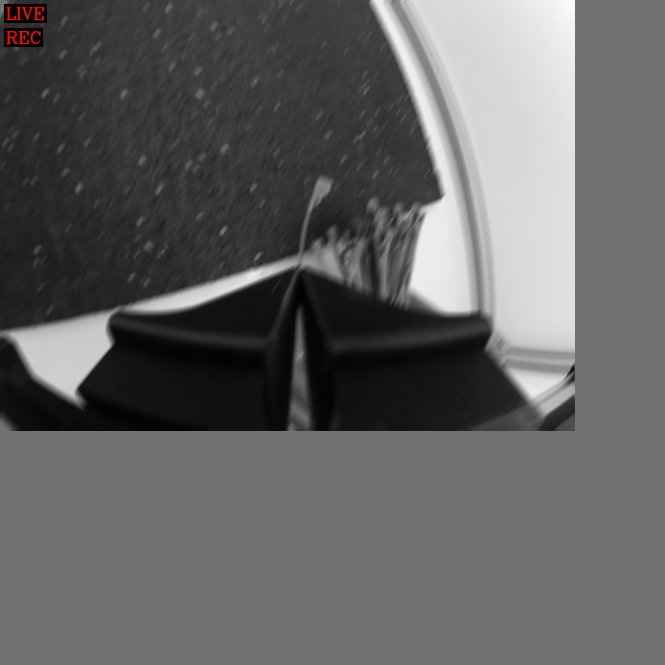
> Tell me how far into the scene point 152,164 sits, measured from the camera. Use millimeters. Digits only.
201
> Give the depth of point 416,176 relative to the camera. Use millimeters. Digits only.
348
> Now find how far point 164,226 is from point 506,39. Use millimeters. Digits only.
572
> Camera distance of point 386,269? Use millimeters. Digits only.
198
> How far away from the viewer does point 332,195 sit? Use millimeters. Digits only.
277
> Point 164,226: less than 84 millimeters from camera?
no
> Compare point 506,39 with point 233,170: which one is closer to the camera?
point 233,170
